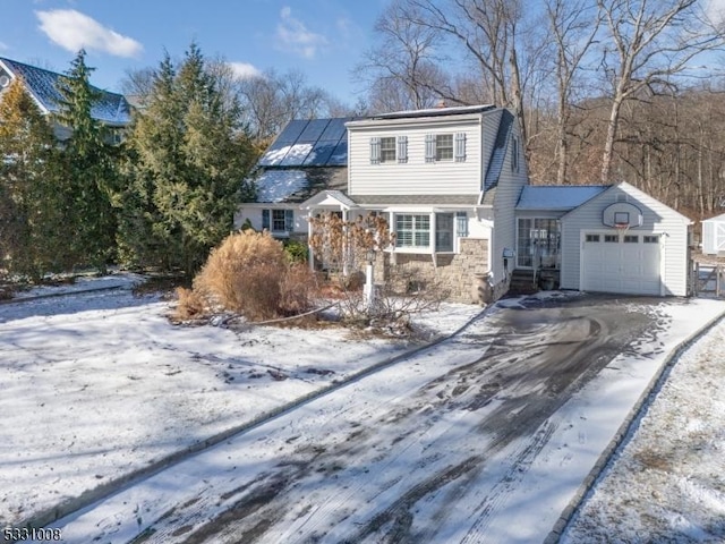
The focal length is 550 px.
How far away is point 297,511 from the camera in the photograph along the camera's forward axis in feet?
16.0

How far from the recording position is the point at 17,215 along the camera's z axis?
15.5 metres

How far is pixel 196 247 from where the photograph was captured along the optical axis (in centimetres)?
1780

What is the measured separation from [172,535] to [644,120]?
3663cm

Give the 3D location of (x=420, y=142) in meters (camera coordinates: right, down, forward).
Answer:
(1.80, -4.00, 16.83)

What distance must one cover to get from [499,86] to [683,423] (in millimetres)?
29366

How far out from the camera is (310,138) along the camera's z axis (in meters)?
22.6

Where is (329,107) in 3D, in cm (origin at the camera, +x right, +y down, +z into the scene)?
(-325, -1604, 5316)

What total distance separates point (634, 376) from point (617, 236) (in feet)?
32.0

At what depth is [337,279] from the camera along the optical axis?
13.9 meters

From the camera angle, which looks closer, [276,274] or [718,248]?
[276,274]

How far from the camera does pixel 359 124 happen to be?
57.1 feet

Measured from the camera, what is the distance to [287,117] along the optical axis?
48781 millimetres

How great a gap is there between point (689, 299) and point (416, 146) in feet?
31.1

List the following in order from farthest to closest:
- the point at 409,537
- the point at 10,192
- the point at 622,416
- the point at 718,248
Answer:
1. the point at 718,248
2. the point at 10,192
3. the point at 622,416
4. the point at 409,537

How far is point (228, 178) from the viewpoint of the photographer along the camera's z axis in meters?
17.8

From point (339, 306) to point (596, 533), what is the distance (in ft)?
27.7

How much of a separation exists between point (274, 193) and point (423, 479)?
15.7 meters

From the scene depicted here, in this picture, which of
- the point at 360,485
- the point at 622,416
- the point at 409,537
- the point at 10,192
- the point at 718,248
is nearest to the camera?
the point at 409,537

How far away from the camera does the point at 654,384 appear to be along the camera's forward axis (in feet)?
27.6

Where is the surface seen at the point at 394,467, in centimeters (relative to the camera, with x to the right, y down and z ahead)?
(34, 206, 575)

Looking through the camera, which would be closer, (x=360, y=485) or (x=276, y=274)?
(x=360, y=485)

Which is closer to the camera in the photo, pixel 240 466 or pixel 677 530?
pixel 677 530
